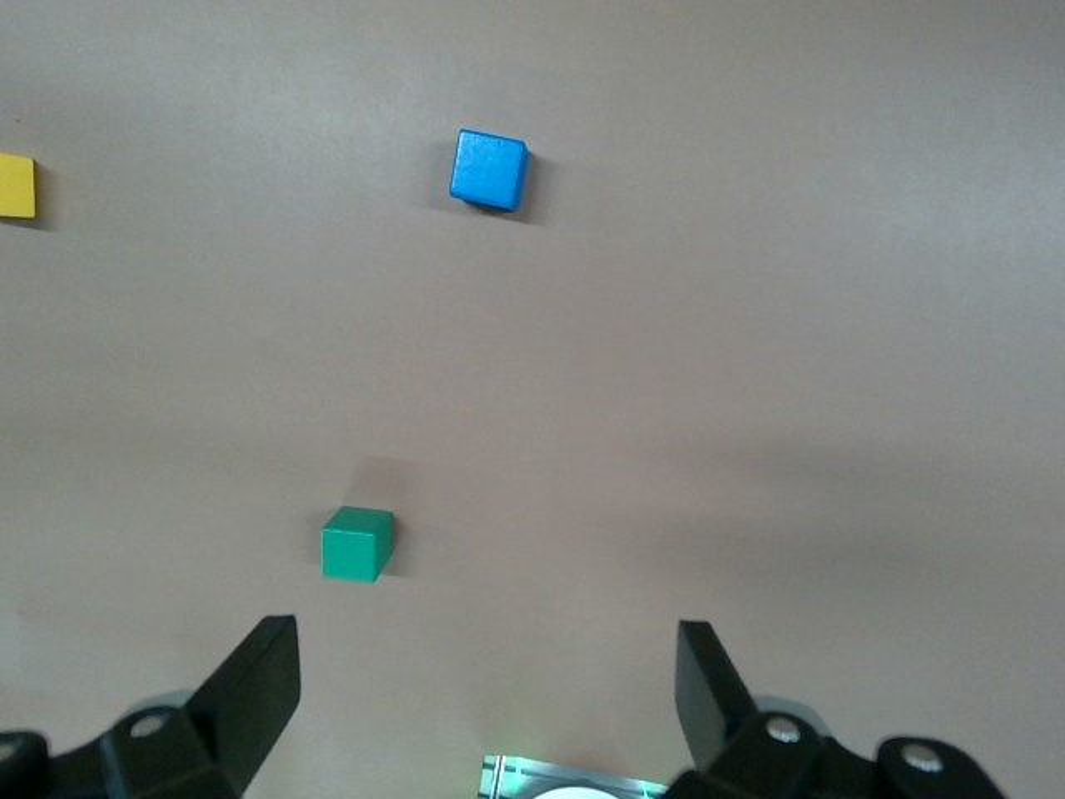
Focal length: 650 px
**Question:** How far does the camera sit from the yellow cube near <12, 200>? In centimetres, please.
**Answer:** Approximately 54.1 centimetres.

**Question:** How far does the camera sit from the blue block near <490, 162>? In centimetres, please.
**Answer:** Approximately 48.2 centimetres.

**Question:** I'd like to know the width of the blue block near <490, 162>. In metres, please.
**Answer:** Looks like 0.053 metres.

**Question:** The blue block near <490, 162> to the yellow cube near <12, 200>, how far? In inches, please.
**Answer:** I get 16.3 inches.

